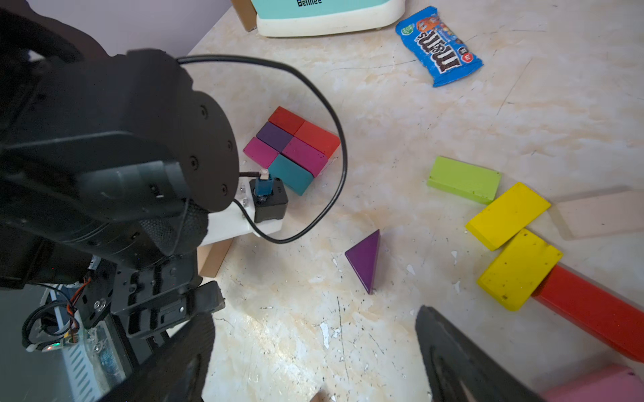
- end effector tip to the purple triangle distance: 0.132 meters
